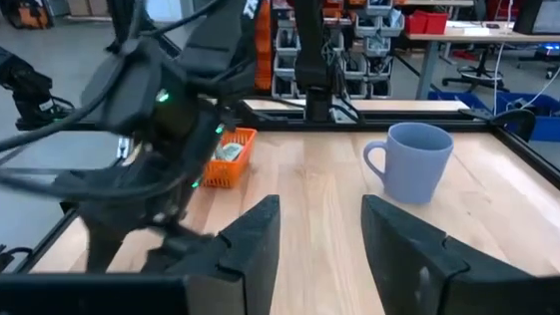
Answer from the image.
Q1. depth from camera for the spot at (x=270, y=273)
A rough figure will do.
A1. It's 9 cm away.

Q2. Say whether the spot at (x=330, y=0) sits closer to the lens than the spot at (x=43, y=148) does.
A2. Yes.

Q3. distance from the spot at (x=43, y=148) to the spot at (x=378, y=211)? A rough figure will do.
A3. The distance is about 288 cm.

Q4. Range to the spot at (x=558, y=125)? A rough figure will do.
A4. About 225 cm.

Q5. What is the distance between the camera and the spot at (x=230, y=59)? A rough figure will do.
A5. 31 cm.

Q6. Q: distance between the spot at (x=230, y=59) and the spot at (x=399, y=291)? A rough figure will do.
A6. It's about 28 cm.

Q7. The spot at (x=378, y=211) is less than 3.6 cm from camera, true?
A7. No.

